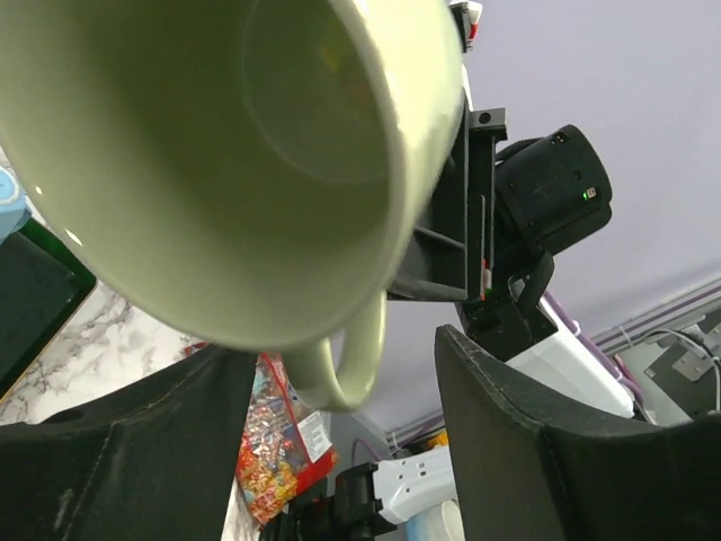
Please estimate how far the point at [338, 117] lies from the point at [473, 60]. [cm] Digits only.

48

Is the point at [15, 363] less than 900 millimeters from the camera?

Yes

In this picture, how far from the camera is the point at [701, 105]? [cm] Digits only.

57

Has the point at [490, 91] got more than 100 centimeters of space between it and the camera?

No

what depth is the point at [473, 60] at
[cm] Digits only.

54

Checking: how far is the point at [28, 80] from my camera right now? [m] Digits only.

0.08

